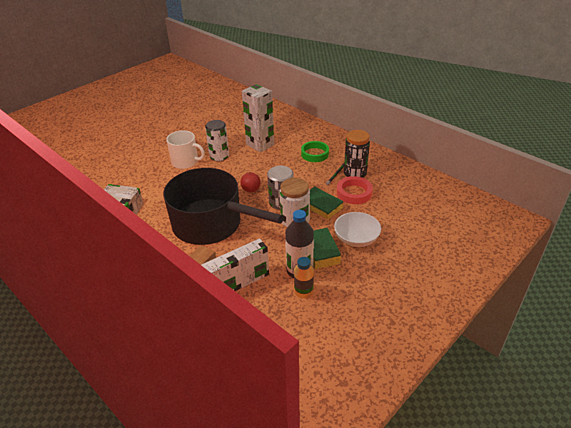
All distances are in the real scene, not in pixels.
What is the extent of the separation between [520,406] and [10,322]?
6.194ft

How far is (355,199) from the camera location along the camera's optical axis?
1465 millimetres

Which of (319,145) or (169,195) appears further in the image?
(319,145)

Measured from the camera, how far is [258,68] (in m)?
1.963

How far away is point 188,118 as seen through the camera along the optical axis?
1.882m

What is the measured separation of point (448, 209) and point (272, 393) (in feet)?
3.394

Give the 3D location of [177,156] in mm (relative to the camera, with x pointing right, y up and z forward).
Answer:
(-342, 182, 1605)

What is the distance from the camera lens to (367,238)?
4.458 ft

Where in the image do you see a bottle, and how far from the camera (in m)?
(298, 241), 1.175 m

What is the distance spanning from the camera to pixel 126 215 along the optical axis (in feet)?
2.121

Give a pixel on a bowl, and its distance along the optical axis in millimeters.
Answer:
(357, 229), 1388 millimeters

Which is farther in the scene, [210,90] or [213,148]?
[210,90]

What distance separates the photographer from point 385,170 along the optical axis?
5.259 ft

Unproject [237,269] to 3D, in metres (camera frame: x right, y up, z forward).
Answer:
(-0.113, -0.130, 1.191)

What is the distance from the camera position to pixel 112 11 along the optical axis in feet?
6.748

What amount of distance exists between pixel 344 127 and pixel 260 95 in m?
0.367

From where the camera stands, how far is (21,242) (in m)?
1.288

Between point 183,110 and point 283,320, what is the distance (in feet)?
3.509

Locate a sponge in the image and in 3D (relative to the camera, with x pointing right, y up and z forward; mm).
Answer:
[325, 250], at (100, -91, 1285)
